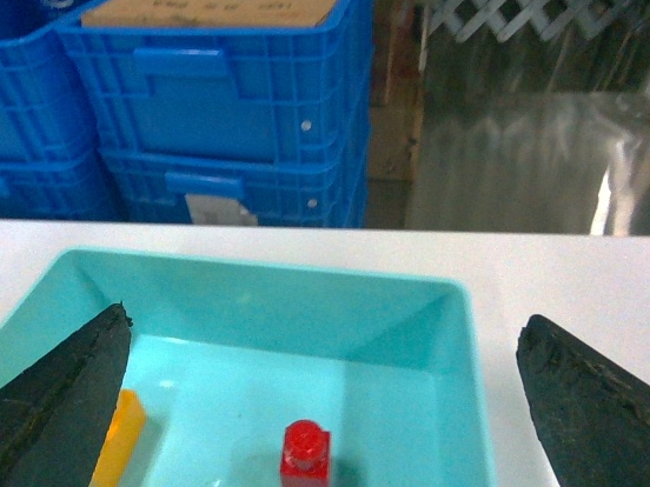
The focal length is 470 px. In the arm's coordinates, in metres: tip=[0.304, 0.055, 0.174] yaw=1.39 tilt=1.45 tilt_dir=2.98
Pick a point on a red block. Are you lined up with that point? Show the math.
Red block: at (305, 455)
Going straight down, the gripper lands: below the image
Error right in the image ~ -0.015 m
Error up in the image ~ 0.067 m
Image right, in the arm's axes = (cos(yaw), sin(yaw)) = (cos(1.39), sin(1.39)) = (0.180, 0.984)
Image up, in the arm's axes = (-sin(yaw), cos(yaw)) = (-0.984, 0.180)
Move = error right * image right + error up * image up = -0.015 * (0.180, 0.984) + 0.067 * (-0.984, 0.180) = (-0.069, -0.003) m
Target = tip + move = (0.304, 0.055) + (-0.069, -0.003) = (0.235, 0.052) m
Length of the move = sqrt((-0.069)**2 + (-0.003)**2) = 0.069 m
Lined up (within 0.02 m)? 0.069 >= 0.02, so no
